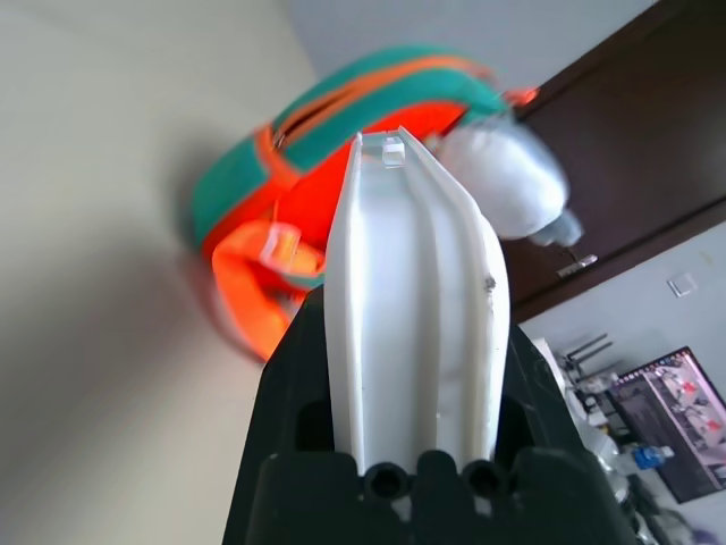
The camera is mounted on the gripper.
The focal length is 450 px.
Query: Say the depth of the spot at column 378, row 372. (in centimeters) No need to be exact. Don't use digits.
Result: seven centimetres
Query: Say the depth of the spot at column 23, row 463. (in centimeters) No need to be exact. Don't use digits.
Result: nineteen centimetres
Query: Say the depth of the spot at column 408, row 59. (in centimeters) No need to be exact. Don't use digits.
Result: thirty centimetres
Query: Say the depth of the spot at column 230, row 385. (in centimeters) No need to be exact. Don't use digits.
Result: thirty-one centimetres
Query: Say the depth of the spot at column 208, row 393. (in centimeters) No need to be exact. Don't use digits.
Result: twenty-nine centimetres
Query: Say the depth of the spot at column 7, row 177. (in centimeters) No need to be exact. Don't use digits.
Result: twenty-five centimetres
Query: If I'm looking through this camera, how far away is the spot at column 457, row 246? (in centimeters) No need to be exact. Don't use digits.
Result: seven centimetres
Query: Distance, the spot at column 457, row 246 to the spot at column 23, row 463? (in centimeters) No need to be exact. Don't use digits.
Result: twenty-two centimetres
